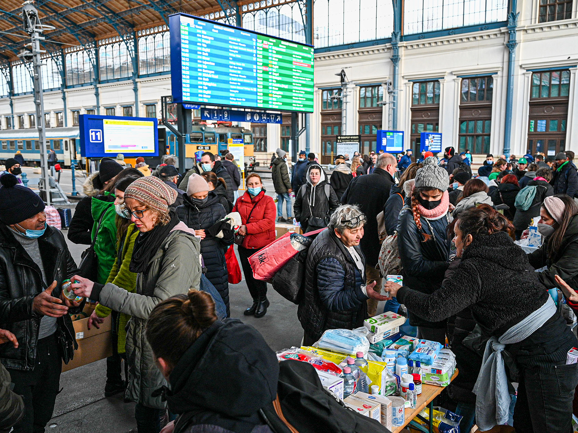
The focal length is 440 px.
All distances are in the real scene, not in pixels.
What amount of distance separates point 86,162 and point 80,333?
2599cm

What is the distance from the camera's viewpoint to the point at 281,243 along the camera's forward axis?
3185 millimetres

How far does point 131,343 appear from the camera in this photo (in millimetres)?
2494

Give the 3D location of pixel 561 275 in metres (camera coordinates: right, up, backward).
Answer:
(2.00, -0.43, -3.18)

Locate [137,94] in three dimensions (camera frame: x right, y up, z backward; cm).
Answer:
(-1224, 985, -3569)

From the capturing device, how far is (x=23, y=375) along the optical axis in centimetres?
239

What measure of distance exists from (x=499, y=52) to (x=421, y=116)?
200 inches

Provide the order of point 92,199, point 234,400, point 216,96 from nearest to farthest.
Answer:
1. point 234,400
2. point 92,199
3. point 216,96

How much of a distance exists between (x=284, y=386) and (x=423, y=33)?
86.3 ft

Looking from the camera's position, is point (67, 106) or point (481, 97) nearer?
point (481, 97)

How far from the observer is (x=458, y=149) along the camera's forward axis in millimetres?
24339

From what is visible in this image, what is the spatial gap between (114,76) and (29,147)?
36.9 feet

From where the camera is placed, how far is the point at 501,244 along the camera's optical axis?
2.36m

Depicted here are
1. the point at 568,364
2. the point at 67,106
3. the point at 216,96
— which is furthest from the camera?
the point at 67,106

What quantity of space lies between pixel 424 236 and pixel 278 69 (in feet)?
37.4

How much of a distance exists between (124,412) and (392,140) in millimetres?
14574

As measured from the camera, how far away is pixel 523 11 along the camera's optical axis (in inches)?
837

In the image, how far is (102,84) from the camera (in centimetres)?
3784

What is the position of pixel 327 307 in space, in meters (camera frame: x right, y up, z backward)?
(0.27, -0.62, -3.01)

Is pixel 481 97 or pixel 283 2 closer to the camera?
pixel 481 97

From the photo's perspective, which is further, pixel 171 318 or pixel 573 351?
pixel 573 351

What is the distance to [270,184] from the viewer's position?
22097 millimetres

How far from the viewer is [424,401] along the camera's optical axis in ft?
7.90
